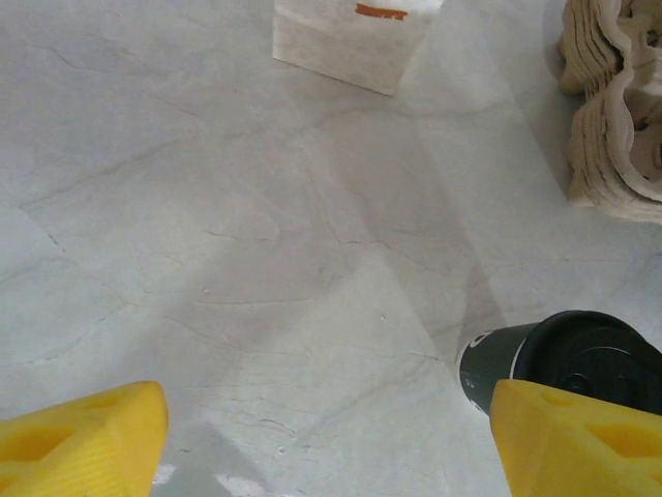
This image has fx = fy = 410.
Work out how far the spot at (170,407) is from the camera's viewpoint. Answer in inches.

11.4

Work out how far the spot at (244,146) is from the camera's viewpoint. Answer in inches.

13.1

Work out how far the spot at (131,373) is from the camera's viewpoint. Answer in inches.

11.4

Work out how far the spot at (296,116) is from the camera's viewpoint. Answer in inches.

13.5

